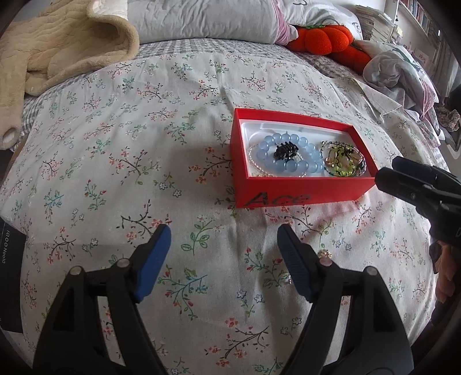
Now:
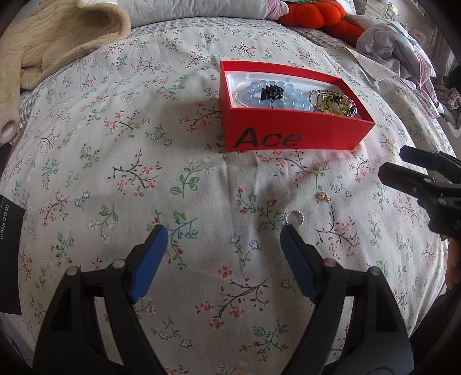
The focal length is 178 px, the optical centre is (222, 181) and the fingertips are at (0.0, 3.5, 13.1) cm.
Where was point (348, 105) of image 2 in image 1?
[358, 159]
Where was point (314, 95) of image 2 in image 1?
[325, 148]
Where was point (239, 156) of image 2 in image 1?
[248, 213]
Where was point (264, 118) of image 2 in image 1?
[278, 186]
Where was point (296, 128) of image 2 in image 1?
[306, 190]
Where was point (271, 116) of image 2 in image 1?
[285, 183]
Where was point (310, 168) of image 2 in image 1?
[315, 226]
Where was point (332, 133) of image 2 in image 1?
[340, 190]
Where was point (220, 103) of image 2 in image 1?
[230, 150]
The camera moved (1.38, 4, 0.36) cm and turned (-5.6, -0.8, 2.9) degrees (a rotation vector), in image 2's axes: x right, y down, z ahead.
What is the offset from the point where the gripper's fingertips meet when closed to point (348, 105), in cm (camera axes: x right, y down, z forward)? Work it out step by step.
In image 1: (358, 159)
Lens distortion: too large to triangulate
Depth ≈ 15.6 cm
Right of the camera ≈ 14.8 cm
Down from the camera ≈ -9.0 cm
From the fingertips = (right, down, depth) − fingertips = (14.8, -9.0, 15.6) − (0.0, 3.5, 13.1) = (14.8, -12.5, 2.5) cm
Between the fingers? no
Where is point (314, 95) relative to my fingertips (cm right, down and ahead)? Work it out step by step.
In image 1: (325, 148)
Lens distortion: too large to triangulate
Depth ≈ 17.9 cm
Right of the camera ≈ 11.2 cm
Down from the camera ≈ -10.6 cm
From the fingertips = (right, down, depth) − fingertips = (11.2, -10.6, 17.9) − (0.0, 3.5, 13.1) = (11.2, -14.1, 4.8) cm
Between the fingers? no
